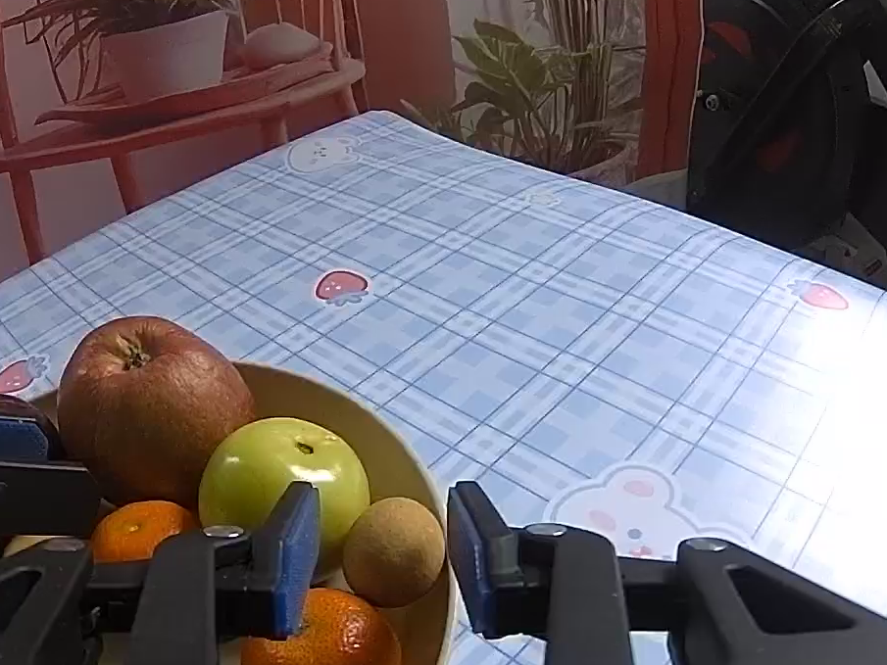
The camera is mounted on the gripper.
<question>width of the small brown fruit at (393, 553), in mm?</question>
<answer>Something like 24 mm.</answer>
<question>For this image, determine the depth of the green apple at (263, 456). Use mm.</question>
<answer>That's 186 mm.</answer>
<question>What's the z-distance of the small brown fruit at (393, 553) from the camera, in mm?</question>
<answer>Its depth is about 169 mm.</answer>
